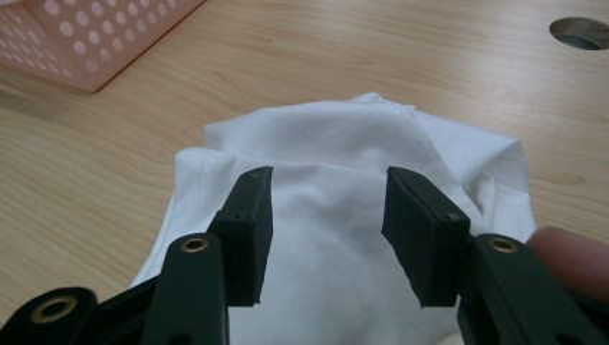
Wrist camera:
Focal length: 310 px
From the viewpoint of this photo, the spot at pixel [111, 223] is 19 cm away.
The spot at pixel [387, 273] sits 14 cm from the camera.
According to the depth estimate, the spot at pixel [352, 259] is 15 cm from the camera.
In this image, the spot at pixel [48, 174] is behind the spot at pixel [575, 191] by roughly 4 cm.
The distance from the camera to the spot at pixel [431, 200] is 8 cm.
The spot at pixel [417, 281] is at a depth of 8 cm.
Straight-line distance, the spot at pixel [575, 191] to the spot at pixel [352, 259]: 14 cm.
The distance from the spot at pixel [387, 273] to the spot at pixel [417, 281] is 6 cm.
